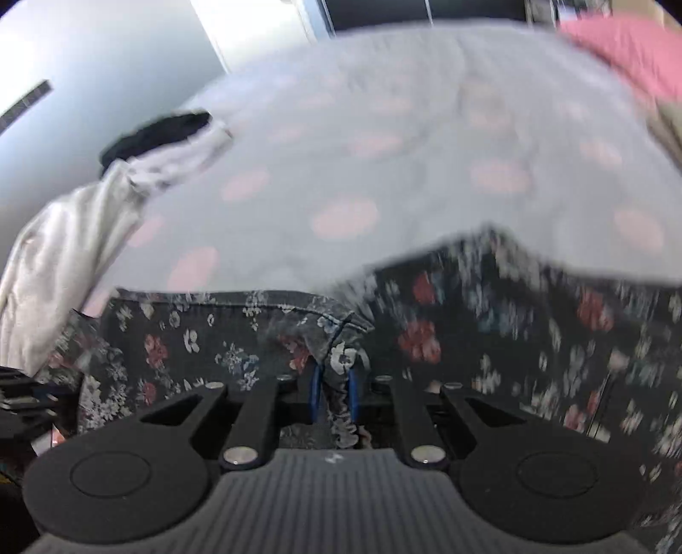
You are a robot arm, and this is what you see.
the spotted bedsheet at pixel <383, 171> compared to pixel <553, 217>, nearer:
pixel <553, 217>
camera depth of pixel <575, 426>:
5.6 in
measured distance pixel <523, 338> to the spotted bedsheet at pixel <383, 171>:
10.3 in
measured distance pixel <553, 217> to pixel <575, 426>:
7.9 in
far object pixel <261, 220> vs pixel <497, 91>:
pixel <497, 91>
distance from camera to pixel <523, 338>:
6.5 in
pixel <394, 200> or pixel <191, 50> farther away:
pixel <191, 50>
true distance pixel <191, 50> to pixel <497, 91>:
97.0 in
